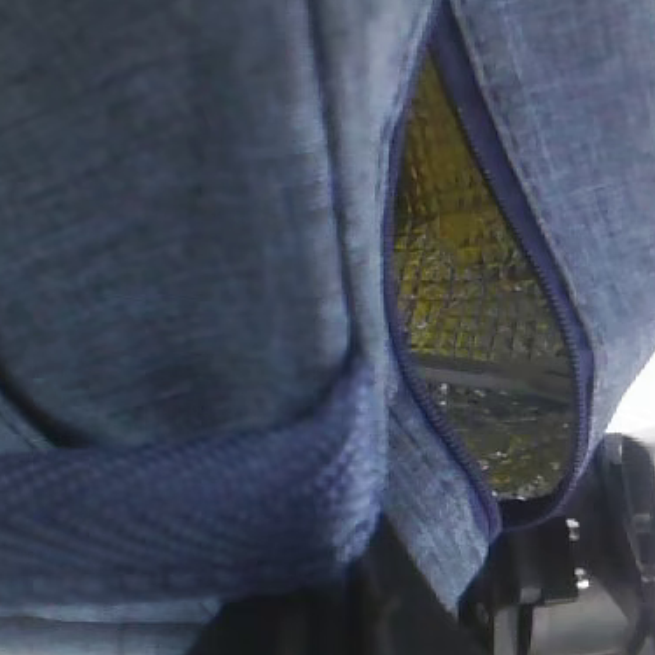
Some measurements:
* **Vertical direction from the gripper's centerline to the webbing handle near (53, 526) in wrist view:** up
* **the webbing handle near (53, 526) distance from lens:** 9.1 cm
